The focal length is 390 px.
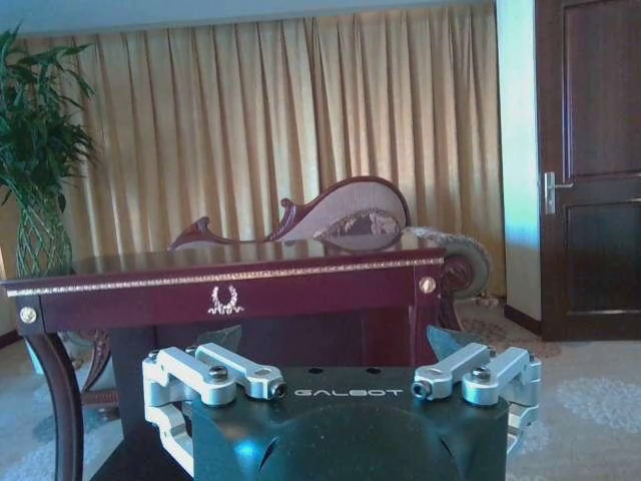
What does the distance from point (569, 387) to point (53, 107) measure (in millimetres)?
3324

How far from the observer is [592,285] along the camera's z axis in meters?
2.245

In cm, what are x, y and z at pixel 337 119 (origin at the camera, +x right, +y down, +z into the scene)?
(16.7, -97.8, 310.4)

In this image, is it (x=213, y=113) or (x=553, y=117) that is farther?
(x=213, y=113)

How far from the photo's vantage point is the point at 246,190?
3132mm

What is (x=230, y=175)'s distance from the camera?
10.236 feet

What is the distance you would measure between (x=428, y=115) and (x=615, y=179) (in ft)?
4.582

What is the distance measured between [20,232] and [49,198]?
269 millimetres

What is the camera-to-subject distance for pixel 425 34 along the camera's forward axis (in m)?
3.052

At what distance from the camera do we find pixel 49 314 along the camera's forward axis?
1057 millimetres

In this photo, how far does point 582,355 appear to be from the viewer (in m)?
2.093

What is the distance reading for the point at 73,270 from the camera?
1.157m

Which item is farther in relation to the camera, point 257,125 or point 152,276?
point 257,125

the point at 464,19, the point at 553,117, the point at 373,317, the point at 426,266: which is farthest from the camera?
the point at 464,19

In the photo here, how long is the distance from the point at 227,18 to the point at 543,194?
247.4 cm

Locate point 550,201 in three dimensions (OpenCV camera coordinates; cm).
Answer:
(135.4, -23.8, 224.7)

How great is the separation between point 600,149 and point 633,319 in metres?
0.981

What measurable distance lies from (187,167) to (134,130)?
1.654 ft

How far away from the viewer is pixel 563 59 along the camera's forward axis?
2139 millimetres

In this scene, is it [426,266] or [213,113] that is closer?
[426,266]

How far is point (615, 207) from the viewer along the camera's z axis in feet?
7.123

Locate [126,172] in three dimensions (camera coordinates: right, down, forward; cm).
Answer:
(-150.9, -56.0, 310.7)

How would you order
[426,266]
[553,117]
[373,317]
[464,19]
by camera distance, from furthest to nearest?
[464,19] → [553,117] → [373,317] → [426,266]
